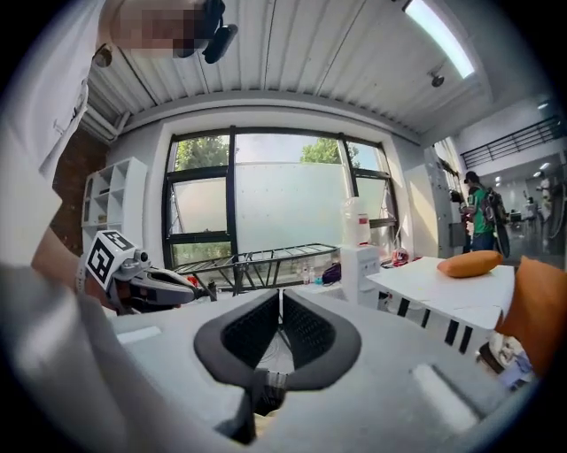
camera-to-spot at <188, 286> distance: 0.2 m.
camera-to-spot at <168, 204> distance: 1.4 m.
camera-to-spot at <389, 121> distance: 1.6 m.
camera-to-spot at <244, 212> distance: 1.6 m.
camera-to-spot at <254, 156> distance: 1.7 m.
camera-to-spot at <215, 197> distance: 1.6 m.
